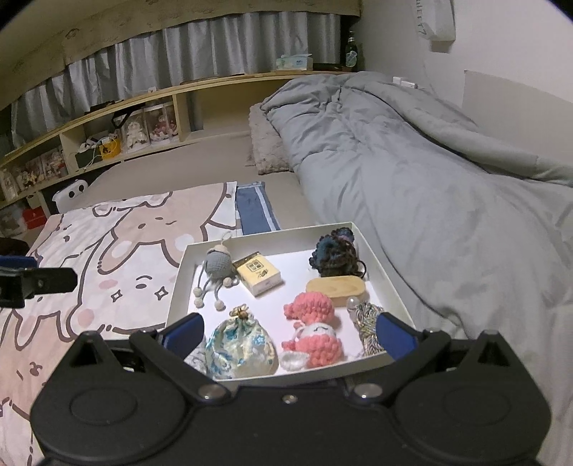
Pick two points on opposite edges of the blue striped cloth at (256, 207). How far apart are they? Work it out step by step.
Actual size ≈ 8.5 cm
Edges: (238, 212), (270, 204)
Size in pixels = √((270 - 238)² + (212 - 204)²) = 33 px
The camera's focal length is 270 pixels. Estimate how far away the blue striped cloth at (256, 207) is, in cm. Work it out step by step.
Depth = focal length × actual size / size in pixels = 270 × 8.5 / 33 = 69.5 cm
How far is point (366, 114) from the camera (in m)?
0.712
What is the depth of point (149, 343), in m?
0.073
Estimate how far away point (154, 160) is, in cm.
104.8
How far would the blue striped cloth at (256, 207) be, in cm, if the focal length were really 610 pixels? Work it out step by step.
Depth = focal length × actual size / size in pixels = 610 × 8.5 / 33 = 157.1 cm
